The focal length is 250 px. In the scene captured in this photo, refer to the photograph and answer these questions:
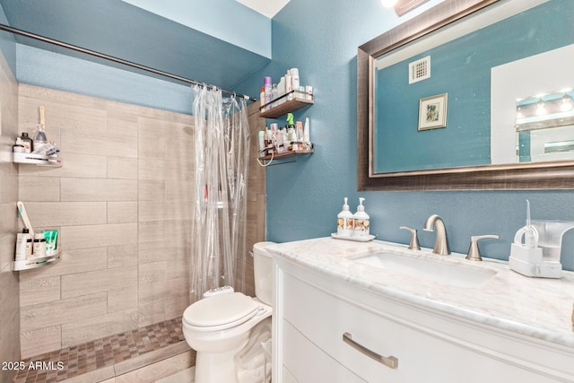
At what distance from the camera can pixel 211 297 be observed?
1749 millimetres

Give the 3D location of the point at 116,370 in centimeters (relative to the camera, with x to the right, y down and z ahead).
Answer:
(-108, 113, 159)

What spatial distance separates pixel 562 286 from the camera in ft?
2.08

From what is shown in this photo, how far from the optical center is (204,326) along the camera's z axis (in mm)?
1382

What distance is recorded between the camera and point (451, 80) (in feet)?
3.31

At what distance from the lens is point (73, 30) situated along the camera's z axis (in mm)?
1689

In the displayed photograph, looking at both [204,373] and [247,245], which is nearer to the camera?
[204,373]

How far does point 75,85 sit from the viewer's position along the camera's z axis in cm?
198

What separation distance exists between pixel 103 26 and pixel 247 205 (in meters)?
1.60

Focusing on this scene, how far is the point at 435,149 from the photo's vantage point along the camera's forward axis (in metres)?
1.06

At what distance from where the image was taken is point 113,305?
2.06 meters

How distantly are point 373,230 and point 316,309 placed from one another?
585 millimetres

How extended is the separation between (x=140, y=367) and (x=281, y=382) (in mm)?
1154

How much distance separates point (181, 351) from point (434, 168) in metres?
1.97

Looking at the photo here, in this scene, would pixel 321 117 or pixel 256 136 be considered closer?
pixel 321 117

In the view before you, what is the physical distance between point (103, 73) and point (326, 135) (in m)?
1.96

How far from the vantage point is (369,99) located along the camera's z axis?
1276mm

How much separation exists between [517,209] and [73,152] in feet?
8.78

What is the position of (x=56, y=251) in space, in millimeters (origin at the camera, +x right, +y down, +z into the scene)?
(-1610, 419, 1752)

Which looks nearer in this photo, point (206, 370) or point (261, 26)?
point (206, 370)

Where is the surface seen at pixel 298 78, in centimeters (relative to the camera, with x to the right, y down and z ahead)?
(7, -73, 163)
